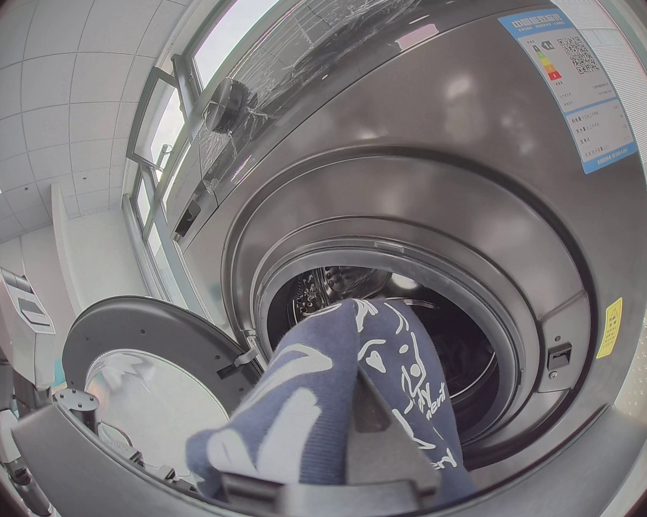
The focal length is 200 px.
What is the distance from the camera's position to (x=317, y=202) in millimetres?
161

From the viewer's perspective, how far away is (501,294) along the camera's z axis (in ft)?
0.36

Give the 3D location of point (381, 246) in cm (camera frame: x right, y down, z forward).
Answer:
(4.3, -0.9, 14.4)

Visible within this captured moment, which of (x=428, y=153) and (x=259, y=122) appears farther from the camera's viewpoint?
(x=259, y=122)

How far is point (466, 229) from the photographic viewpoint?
0.365 ft

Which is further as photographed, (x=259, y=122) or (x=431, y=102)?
(x=259, y=122)

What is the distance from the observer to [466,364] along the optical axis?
24.8 cm

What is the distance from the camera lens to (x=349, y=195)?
145 millimetres

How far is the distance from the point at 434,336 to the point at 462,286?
0.842ft

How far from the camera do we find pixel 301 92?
12.2 cm

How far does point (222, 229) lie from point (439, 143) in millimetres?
244

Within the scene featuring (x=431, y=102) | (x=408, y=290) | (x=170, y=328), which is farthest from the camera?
(x=408, y=290)

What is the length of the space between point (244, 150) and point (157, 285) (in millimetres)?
3236

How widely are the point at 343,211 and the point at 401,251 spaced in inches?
2.12

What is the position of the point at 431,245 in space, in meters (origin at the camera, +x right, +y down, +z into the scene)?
(0.075, -0.009, 0.128)

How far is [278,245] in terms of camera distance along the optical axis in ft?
0.67

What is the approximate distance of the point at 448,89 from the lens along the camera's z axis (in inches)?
3.20

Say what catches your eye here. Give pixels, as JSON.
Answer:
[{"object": "T-shirt", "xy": [318, 410]}]
